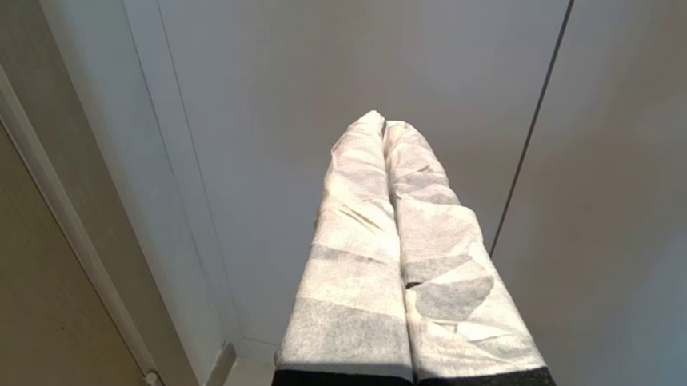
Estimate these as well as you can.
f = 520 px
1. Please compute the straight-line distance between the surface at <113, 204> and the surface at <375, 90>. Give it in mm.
~345 millimetres.
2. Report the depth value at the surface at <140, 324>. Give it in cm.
~76.2 centimetres.
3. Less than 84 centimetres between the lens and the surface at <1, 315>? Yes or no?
Yes.
